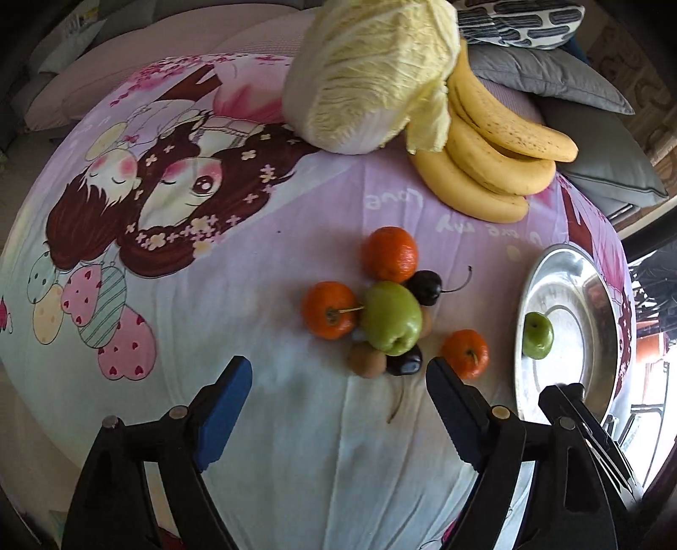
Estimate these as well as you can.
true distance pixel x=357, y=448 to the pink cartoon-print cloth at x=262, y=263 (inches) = 5.7
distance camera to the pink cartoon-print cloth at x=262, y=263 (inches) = 7.0
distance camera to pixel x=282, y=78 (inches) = 9.6
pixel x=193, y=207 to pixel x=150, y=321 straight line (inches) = 3.9
